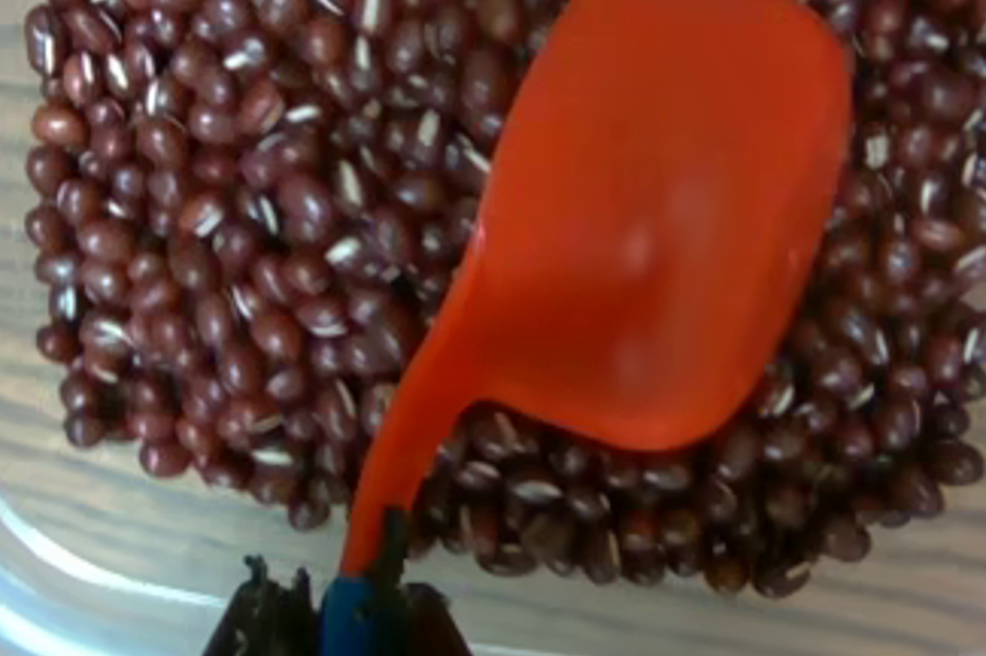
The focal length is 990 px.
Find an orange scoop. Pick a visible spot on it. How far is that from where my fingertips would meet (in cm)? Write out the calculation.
Where the fingertips would meet: pixel (365, 638), depth ≈ 9.5 cm
Orange scoop: pixel (623, 299), depth ≈ 11.2 cm
Ahead = object depth − fingertip depth = 11.2 − 9.5 = 1.7 cm
Right of the fingertips ≈ 2.9 cm
Down from the fingertips ≈ -3.2 cm
Total distance = √(ahead² + right² + down²) = √(1.7² + 2.9² + (-3.2)²) = 4.6 cm
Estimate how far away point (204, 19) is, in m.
0.127
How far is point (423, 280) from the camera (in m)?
0.124
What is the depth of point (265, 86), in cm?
12.4
